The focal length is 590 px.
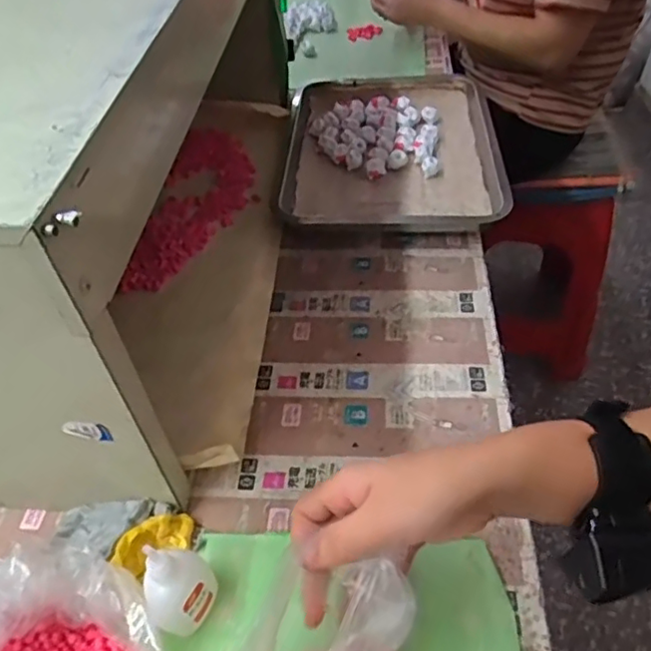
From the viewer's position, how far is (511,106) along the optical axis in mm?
840

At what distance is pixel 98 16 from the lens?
40.4 cm

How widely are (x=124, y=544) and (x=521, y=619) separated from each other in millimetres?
270

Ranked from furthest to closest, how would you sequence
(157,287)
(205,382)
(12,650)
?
(157,287) → (205,382) → (12,650)

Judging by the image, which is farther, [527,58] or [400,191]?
[527,58]

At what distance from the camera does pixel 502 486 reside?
0.320 metres

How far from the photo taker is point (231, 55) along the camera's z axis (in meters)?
0.731

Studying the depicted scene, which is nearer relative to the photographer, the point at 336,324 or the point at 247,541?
the point at 247,541

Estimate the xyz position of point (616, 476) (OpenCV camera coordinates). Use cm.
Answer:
(16.6, 8.6, 33.7)

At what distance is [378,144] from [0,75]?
0.467m

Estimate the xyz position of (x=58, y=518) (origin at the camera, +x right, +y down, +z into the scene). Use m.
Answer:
(-0.206, 0.149, 0.461)

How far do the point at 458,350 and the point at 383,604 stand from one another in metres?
0.264

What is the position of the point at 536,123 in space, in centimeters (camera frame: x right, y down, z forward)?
(30.0, -28.8, 83.1)

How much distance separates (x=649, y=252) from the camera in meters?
1.345

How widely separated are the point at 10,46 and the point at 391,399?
0.380 meters

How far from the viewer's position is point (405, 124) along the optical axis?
0.753 m

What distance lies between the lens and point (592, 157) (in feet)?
2.946

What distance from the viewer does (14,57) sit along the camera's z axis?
373 mm

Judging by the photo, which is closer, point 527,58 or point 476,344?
point 476,344

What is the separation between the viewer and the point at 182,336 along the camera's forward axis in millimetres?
558

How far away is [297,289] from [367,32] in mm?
557

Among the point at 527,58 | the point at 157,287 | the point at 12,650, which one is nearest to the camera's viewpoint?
the point at 12,650

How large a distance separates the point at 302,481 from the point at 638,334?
104.6 cm
